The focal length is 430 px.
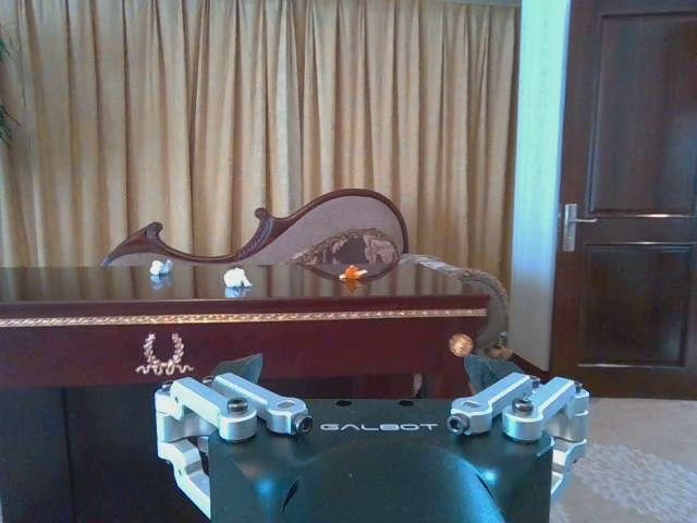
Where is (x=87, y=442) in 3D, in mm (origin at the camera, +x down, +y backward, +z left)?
(464, -1090, 660)

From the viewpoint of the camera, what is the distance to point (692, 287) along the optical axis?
212.7 cm

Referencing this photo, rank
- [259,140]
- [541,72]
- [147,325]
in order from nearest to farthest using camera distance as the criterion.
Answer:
[147,325] → [541,72] → [259,140]

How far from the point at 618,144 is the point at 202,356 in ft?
7.235

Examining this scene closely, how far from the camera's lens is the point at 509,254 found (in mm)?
3104

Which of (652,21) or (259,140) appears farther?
(259,140)

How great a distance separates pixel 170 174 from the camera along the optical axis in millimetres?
2742

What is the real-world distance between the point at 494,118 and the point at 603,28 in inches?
40.05

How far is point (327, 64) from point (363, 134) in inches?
19.85

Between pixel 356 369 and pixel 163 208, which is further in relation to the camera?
pixel 163 208

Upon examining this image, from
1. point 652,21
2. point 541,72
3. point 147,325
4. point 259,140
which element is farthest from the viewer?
point 259,140

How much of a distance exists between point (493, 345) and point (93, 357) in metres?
1.402

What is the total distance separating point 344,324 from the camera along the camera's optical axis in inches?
30.50

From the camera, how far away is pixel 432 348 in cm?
80.5

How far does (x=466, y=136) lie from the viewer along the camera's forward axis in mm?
2959

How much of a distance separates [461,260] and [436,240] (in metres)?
0.233

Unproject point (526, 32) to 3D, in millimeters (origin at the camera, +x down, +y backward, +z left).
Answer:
(-1349, -2461, -1069)

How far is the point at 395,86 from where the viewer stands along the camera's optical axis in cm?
289.5

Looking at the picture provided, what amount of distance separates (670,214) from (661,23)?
0.902 metres

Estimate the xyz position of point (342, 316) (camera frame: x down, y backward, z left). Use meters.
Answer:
(0.096, -0.772, 0.001)

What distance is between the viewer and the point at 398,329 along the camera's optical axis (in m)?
0.789

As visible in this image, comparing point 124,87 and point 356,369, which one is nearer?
point 356,369

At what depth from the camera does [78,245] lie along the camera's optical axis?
271.9 centimetres
